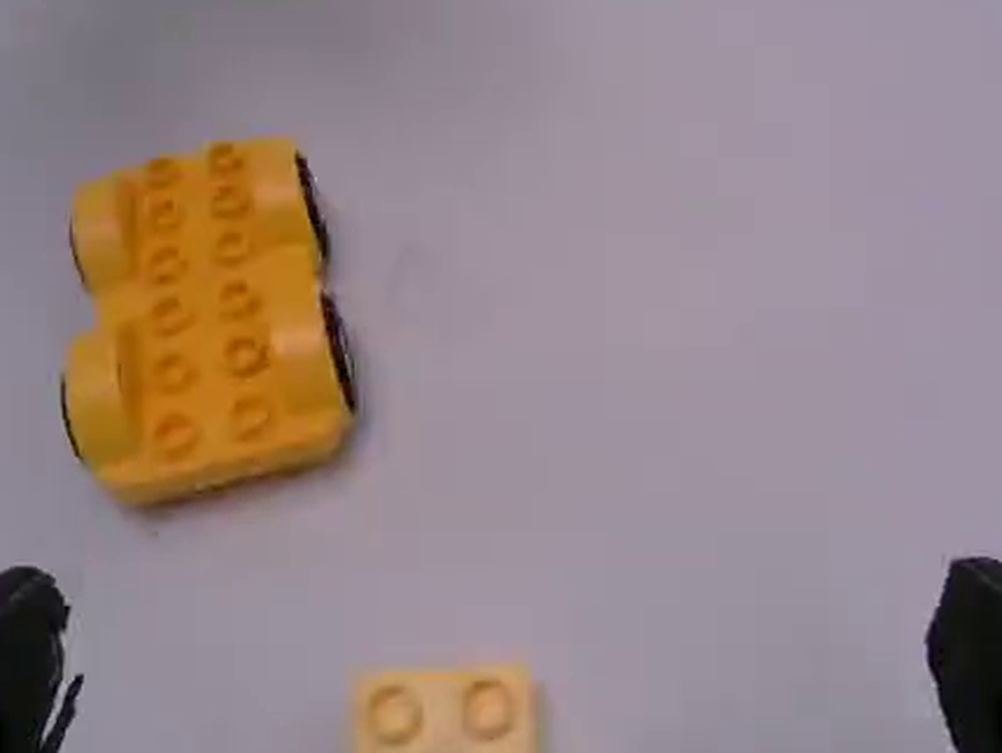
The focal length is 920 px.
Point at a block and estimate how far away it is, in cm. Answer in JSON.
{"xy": [443, 751], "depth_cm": 15.2}
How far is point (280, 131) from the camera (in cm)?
27.7
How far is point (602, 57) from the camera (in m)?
0.288
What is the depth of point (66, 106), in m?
0.291
